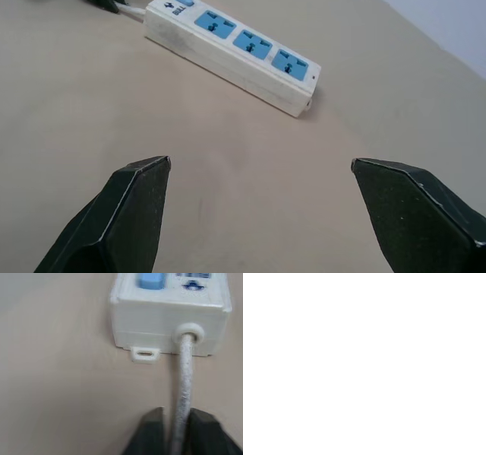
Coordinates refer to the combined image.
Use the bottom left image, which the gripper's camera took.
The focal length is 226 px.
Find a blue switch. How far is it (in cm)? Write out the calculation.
Location: (151, 275)
Endpoints: (137, 276), (164, 276)
Apparent size = 164 - 137 = 27 px
Physical size ≈ 1.3 cm
Distance = focal length × physical size / apparent size = 226 × 1.3 / 27 = 10.9 cm
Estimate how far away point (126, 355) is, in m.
0.129
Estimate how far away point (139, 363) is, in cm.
12.6
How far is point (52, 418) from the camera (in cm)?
10.8
